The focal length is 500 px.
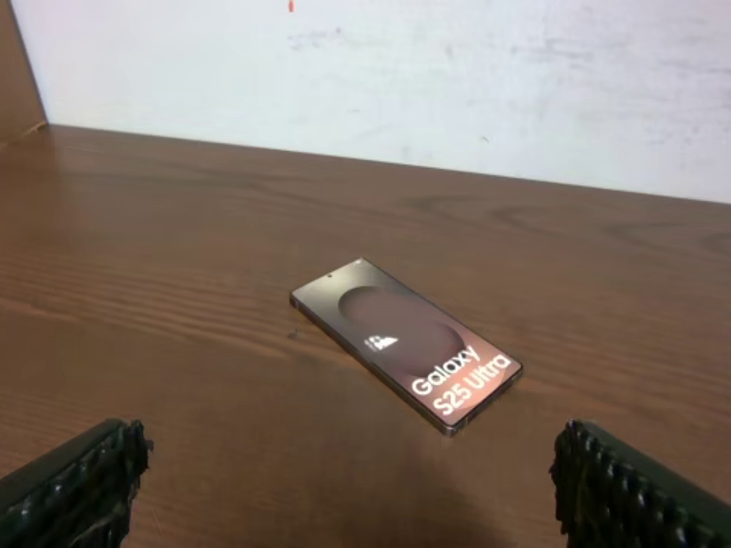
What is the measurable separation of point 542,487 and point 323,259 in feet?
0.81

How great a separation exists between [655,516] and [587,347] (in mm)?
316

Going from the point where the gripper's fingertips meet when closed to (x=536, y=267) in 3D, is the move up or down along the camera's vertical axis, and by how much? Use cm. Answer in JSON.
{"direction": "up", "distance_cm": 4.0}

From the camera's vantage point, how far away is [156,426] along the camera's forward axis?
280 mm

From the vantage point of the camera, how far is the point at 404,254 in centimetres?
44.3

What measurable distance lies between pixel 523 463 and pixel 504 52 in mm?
422

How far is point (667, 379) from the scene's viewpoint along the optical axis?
0.34 meters

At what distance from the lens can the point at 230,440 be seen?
0.28m

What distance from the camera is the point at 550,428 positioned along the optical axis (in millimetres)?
300

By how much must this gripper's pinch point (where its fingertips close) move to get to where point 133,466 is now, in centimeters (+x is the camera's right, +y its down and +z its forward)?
(-4.3, 0.5, 0.2)

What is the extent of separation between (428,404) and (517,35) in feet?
1.33

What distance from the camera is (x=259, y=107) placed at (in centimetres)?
59.6

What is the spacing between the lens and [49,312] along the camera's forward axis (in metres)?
0.35

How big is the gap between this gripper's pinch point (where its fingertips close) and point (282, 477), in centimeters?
18.6

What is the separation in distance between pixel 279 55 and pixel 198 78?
10.7cm

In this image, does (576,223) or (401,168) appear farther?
(401,168)

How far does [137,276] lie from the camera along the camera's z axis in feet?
1.29

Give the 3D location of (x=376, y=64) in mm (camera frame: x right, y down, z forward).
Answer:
(12, -232, 548)

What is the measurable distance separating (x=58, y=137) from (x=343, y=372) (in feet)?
1.76

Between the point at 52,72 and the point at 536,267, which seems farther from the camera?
the point at 52,72

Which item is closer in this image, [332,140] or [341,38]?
[341,38]

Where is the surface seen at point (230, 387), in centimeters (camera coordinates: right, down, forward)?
(-8.5, 7.1, 30.7)

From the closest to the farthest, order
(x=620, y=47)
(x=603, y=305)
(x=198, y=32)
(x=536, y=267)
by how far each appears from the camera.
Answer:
(x=603, y=305)
(x=536, y=267)
(x=620, y=47)
(x=198, y=32)

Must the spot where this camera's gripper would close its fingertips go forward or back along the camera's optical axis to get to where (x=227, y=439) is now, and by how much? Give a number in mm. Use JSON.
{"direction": "forward", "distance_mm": 182}

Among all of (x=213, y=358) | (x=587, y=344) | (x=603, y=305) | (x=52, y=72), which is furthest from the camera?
(x=52, y=72)

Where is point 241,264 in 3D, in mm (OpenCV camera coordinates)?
(-105, -8, 416)

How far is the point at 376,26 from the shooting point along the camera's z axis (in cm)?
52.8
